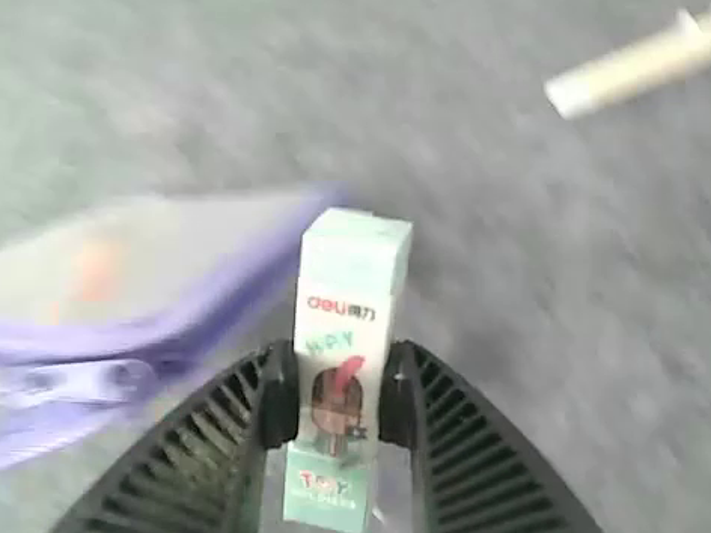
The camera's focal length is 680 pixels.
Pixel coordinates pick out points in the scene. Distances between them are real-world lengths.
- distance from point 565,2 to point 558,354: 17.2 centimeters
- closer to viewer point 142,15 vs point 500,527: Point 500,527
- real distance point 142,15 to point 466,496: 38.9 centimeters
- farther from lens, point 565,2 or point 466,496: Point 565,2
- far object point 389,23 vs point 610,407: Point 389,23
- point 558,354 depth from viewpoint: 29.0 centimeters
- distance from point 610,407 to point 500,527: 21.3 centimeters
